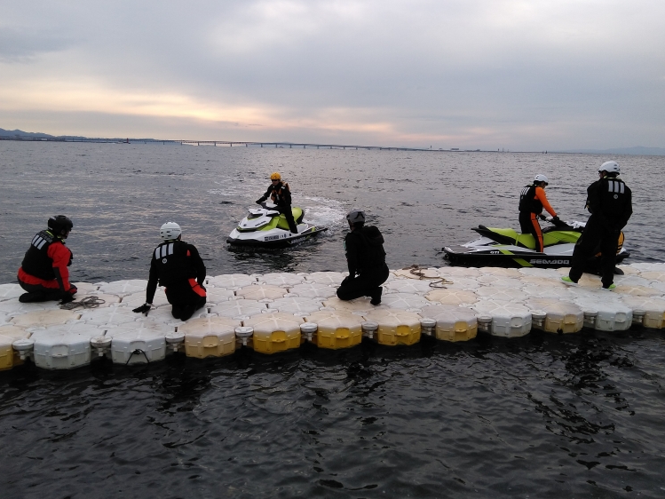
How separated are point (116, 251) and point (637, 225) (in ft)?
85.5

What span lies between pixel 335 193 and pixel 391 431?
34.4 meters

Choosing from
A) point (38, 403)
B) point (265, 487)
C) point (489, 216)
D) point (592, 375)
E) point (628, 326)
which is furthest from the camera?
point (489, 216)

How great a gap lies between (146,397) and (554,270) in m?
10.3

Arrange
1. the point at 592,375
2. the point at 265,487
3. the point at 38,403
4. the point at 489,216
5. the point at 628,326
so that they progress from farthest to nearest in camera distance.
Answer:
the point at 489,216, the point at 628,326, the point at 592,375, the point at 38,403, the point at 265,487

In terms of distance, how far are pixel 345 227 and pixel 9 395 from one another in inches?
659

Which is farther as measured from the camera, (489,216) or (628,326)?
(489,216)

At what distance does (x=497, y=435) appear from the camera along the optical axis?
6179mm

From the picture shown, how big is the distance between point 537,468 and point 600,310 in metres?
4.91

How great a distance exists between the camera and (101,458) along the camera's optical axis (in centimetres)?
553

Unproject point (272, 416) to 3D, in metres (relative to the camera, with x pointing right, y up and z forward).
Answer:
(-0.82, -2.27, 6.41)

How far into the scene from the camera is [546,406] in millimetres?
6843

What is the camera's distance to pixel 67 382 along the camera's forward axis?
705 cm

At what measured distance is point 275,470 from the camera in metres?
5.46

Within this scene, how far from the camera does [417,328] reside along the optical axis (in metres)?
8.58

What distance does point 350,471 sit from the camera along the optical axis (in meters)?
5.48

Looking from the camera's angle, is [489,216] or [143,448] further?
[489,216]

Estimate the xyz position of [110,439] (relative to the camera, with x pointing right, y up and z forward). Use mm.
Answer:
(-2782, -2374, 5875)

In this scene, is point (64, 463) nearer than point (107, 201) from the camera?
Yes

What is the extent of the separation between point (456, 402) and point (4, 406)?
633cm

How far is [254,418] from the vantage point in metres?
6.37

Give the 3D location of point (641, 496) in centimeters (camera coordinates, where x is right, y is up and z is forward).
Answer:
(334, -268, 518)

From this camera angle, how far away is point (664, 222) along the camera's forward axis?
27117 mm
